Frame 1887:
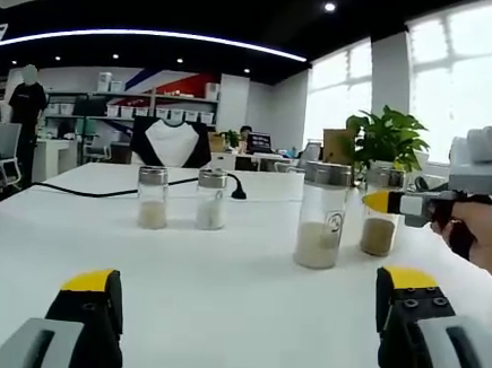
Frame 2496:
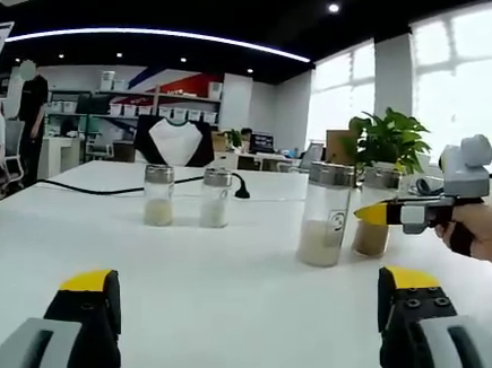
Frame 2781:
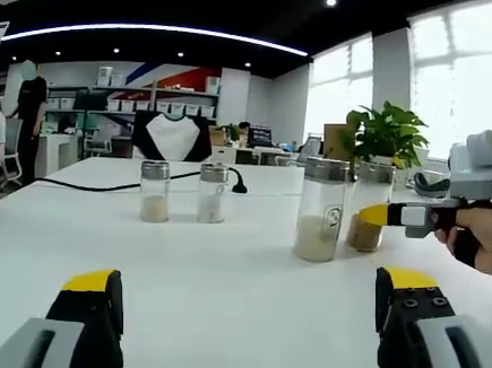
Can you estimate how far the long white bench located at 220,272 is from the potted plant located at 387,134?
About 2.8 feet

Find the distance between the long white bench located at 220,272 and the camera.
About 0.8 feet

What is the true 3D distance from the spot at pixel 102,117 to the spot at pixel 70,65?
About 5.5 feet

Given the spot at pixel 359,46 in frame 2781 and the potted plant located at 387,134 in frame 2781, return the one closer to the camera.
The potted plant located at 387,134 in frame 2781

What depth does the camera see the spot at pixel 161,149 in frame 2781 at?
About 4.0 feet

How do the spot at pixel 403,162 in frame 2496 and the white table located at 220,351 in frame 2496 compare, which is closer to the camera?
The white table located at 220,351 in frame 2496

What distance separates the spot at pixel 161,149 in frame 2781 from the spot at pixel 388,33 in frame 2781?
About 10.1 feet

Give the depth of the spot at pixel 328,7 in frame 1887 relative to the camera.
About 6.9 feet

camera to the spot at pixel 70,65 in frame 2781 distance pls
About 12.8 feet

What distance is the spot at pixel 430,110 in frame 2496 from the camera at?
About 6.3 feet

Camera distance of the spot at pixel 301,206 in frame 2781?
About 0.9 feet

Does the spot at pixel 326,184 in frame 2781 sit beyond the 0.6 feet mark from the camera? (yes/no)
Yes

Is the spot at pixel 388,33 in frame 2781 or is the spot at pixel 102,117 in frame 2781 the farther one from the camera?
The spot at pixel 102,117 in frame 2781

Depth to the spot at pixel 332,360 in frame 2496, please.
About 0.4 feet

